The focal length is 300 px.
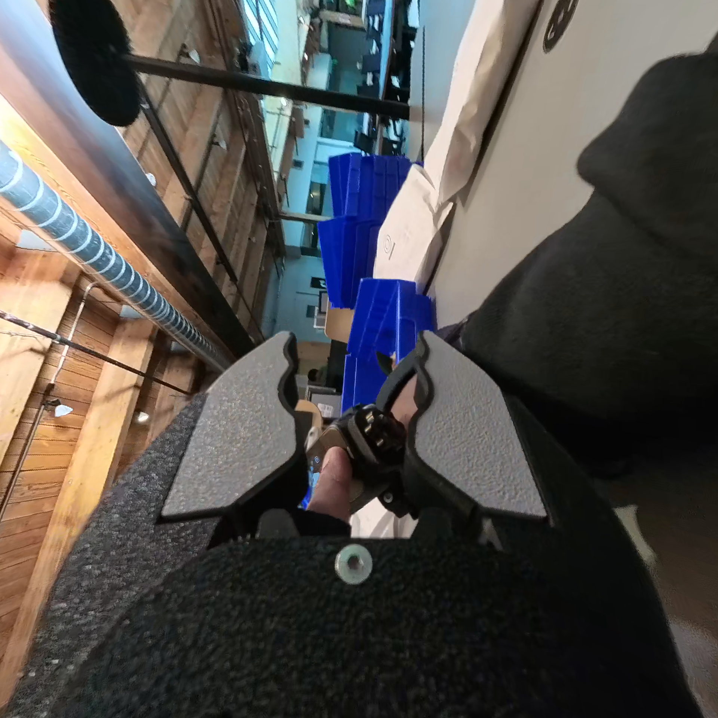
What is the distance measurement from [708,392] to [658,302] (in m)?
0.023

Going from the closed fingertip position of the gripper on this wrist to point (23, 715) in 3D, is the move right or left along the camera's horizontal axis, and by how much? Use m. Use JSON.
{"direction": "left", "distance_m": 0.042}

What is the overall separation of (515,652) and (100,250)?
286.0cm

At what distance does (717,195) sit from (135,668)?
0.383 feet

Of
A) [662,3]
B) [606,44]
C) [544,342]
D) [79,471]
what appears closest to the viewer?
[544,342]

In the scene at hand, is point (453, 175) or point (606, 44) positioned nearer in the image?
point (606, 44)

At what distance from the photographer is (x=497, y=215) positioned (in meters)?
0.267

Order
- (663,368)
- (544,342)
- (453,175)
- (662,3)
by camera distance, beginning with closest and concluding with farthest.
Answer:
(663,368) < (544,342) < (662,3) < (453,175)

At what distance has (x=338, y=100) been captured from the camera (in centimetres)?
116.7

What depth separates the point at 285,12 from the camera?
4.865 m

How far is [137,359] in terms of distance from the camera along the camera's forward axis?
3391 millimetres

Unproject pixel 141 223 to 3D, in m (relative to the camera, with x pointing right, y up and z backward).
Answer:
(-1.839, 1.145, -2.552)

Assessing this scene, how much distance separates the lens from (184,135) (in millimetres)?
4370

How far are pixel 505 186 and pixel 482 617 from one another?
302mm

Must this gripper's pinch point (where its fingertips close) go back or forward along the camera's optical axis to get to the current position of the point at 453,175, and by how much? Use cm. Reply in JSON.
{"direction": "forward", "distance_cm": 18.1}

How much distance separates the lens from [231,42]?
474.0 cm

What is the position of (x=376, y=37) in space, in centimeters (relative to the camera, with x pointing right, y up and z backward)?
(27.3, 504.0, -472.9)

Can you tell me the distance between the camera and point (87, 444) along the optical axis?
308.2cm

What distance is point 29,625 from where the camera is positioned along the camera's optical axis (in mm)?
2625

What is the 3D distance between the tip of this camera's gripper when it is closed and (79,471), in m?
4.150

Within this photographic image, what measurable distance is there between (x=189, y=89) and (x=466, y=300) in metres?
6.118

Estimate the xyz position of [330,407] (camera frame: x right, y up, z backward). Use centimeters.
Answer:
(-23.5, -40.7, -251.2)

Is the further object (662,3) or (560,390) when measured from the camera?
(662,3)

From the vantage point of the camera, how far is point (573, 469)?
6.9 cm

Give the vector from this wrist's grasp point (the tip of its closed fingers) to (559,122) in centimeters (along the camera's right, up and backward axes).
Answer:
(13.2, 14.5, -5.5)

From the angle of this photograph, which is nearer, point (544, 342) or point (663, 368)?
point (663, 368)

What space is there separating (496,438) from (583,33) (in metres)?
0.265
